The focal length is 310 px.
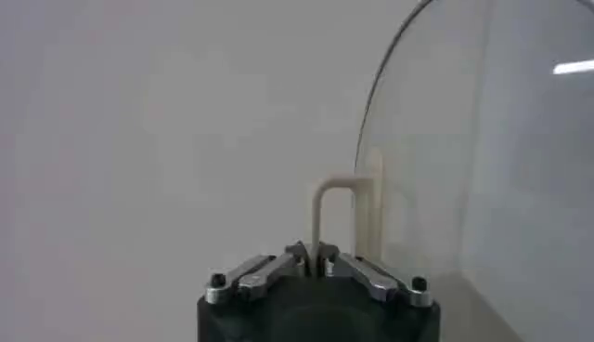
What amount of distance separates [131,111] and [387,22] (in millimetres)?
521

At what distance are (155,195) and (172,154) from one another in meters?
0.10

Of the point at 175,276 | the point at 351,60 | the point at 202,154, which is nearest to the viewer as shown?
the point at 351,60

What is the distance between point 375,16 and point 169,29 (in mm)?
384

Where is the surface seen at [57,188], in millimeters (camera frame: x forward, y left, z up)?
(655, 513, -36)

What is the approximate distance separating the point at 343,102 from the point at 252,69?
0.600ft

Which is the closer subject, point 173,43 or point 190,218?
point 173,43

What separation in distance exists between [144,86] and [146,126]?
7.9cm

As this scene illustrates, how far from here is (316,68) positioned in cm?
56.5

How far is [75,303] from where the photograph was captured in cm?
70.5

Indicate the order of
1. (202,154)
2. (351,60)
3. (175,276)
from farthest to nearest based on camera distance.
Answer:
(175,276)
(202,154)
(351,60)

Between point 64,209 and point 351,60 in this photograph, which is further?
point 64,209

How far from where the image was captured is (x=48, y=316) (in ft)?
2.31

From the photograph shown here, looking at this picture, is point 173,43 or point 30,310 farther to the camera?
point 30,310

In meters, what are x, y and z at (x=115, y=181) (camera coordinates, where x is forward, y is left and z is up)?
(0.648, 0.382, -0.022)

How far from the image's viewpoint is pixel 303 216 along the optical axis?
61.5 centimetres

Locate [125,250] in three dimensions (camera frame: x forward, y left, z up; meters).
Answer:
(0.672, 0.373, -0.174)

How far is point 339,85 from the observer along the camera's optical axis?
22.28 inches

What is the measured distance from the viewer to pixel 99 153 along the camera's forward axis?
638 mm

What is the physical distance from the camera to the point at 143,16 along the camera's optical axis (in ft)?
1.90

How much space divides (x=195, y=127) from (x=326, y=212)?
0.31 meters

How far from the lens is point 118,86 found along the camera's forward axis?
0.61m

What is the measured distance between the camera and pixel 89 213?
66.4cm
